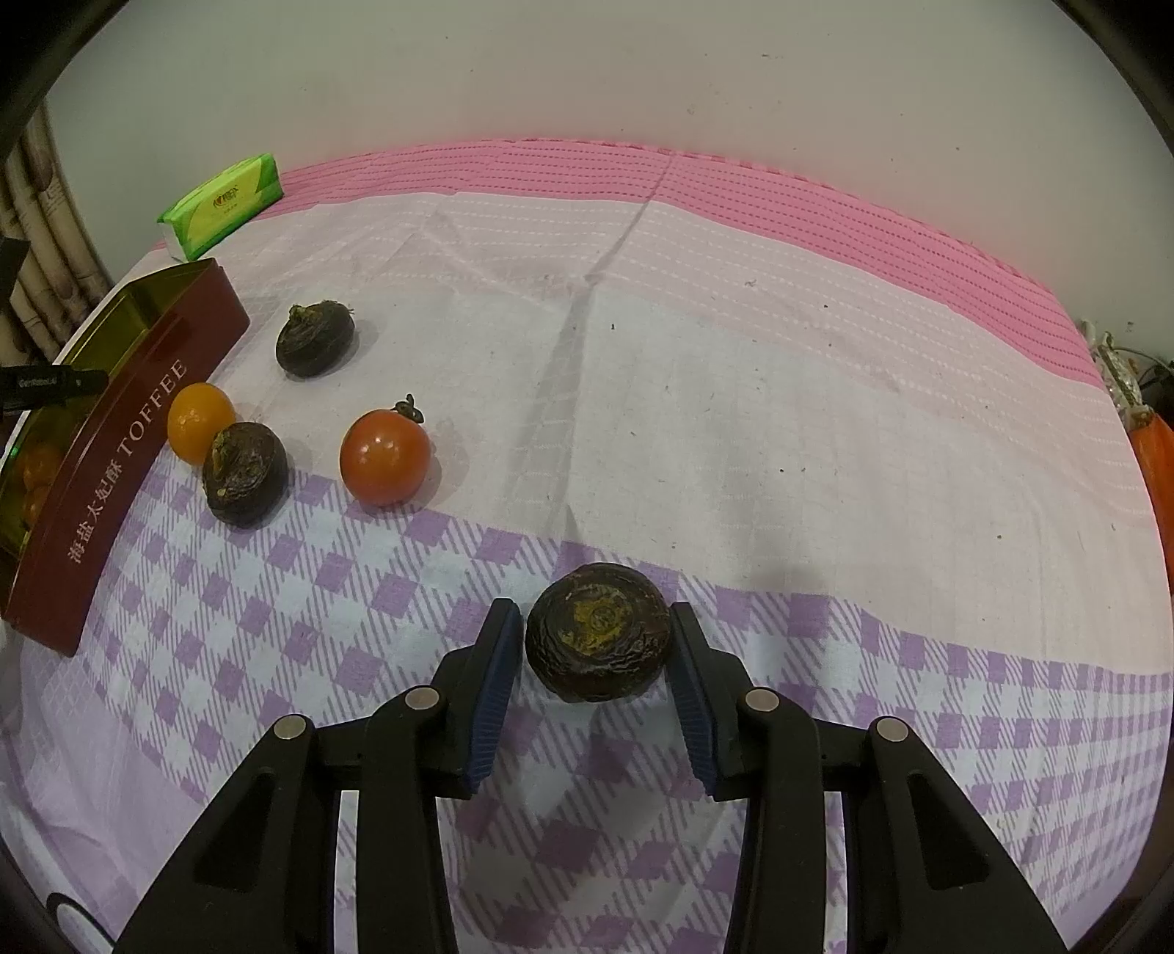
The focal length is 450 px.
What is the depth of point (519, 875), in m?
0.089
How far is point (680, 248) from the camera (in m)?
0.228
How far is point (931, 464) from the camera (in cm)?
15.9
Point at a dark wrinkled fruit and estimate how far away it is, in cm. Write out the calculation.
Pixel: (596, 627)
Opposite edges: (526, 632), (668, 632)
Size in the image = 668 − 526 = 142 px
Physical size ≈ 3.5 cm
Depth = focal length × physical size / size in the image = 450 × 3.5 / 142 = 11.1 cm
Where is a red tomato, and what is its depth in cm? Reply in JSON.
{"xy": [385, 455], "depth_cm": 12.8}
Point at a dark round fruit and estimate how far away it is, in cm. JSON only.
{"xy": [315, 336], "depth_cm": 16.5}
